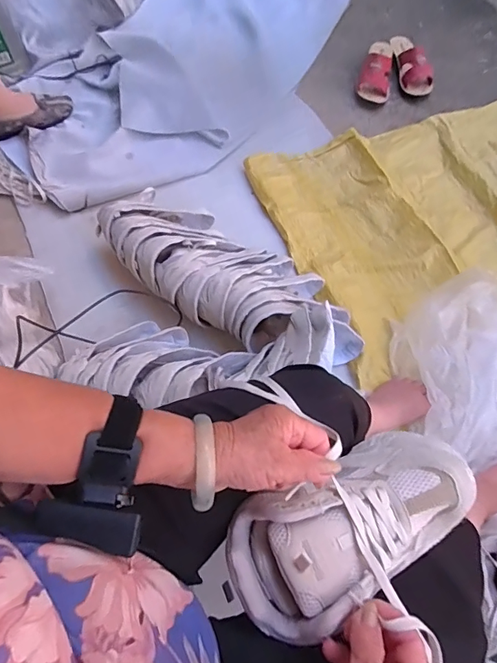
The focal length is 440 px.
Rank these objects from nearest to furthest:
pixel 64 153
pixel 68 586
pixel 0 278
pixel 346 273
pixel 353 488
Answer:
1. pixel 68 586
2. pixel 353 488
3. pixel 0 278
4. pixel 346 273
5. pixel 64 153

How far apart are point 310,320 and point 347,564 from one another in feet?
1.31

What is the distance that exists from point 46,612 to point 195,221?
0.79 m

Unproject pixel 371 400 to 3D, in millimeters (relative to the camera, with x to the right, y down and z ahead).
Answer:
(222, 124, 793)

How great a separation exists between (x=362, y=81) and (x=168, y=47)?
522 mm

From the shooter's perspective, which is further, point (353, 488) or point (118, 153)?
point (118, 153)

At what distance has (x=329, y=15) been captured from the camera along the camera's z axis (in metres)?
1.33

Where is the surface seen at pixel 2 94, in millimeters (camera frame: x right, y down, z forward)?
(-611, -588, 1090)

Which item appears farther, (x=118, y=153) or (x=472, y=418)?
(x=118, y=153)

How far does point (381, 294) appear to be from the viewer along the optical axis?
90.1cm

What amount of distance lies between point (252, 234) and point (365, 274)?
0.26 meters

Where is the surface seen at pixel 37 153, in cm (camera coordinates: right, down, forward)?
(-49.7, -42.1, 103.8)

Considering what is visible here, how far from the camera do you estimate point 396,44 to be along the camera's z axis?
4.063 feet

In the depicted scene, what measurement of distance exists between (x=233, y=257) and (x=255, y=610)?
0.60 metres

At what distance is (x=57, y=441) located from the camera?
274 millimetres

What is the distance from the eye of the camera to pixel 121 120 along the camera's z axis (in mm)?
1072

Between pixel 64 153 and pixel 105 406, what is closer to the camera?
pixel 105 406

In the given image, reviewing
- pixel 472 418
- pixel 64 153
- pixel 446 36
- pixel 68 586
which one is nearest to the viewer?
pixel 68 586

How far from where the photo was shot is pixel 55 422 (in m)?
0.28

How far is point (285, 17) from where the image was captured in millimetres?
1335

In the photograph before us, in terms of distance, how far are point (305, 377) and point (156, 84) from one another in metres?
1.00

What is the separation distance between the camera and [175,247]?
83.8 centimetres

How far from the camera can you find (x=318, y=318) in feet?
2.27
